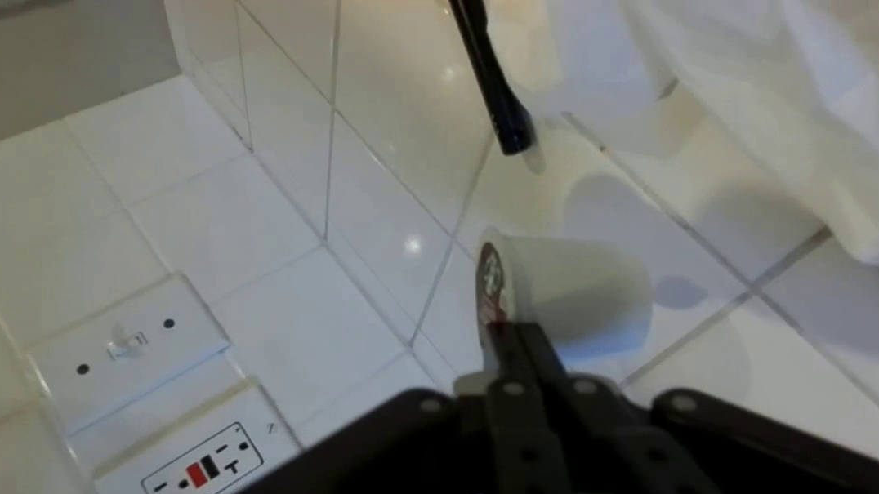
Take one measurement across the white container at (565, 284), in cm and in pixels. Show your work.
Actual size ≈ 5.3 cm
Opposite edges: (476, 289), (651, 311)
Size in pixels = √((651 - 476)² + (311 - 289)²) = 176 px
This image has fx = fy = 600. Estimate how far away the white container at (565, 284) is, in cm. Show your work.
Depth = focal length · actual size / size in pixels = 600 · 5.3 / 176 = 18.1 cm
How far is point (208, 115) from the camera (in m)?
0.52
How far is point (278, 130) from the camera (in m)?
0.43
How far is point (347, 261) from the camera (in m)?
0.45
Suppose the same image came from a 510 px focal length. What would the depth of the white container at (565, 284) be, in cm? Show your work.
Depth = focal length · actual size / size in pixels = 510 · 5.3 / 176 = 15.4 cm
